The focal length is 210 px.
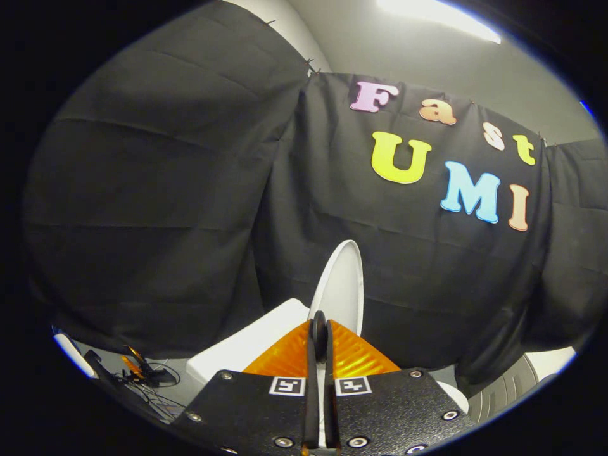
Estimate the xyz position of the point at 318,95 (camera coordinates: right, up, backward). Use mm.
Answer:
(65, 951, -1049)

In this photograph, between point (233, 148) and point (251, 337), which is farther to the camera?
point (233, 148)

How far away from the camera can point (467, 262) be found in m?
0.762

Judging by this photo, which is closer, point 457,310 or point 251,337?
point 251,337

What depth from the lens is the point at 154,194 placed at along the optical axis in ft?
1.851

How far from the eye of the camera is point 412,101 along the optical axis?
0.940 metres

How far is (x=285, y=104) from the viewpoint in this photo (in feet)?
3.235

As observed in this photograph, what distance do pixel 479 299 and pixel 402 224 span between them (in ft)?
2.113

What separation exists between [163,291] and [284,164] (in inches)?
33.96

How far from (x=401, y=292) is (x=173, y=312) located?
1009 millimetres

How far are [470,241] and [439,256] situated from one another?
19.4cm

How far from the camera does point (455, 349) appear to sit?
2.438ft

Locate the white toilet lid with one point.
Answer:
(343,285)

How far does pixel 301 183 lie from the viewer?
100.9cm

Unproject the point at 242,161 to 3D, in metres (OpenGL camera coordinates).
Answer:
(-0.280, 0.344, -0.866)

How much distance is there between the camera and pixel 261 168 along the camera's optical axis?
0.965 m

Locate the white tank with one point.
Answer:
[243, 347]

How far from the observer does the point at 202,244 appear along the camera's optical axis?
2.523 ft

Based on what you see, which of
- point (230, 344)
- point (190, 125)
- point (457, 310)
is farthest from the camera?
point (457, 310)
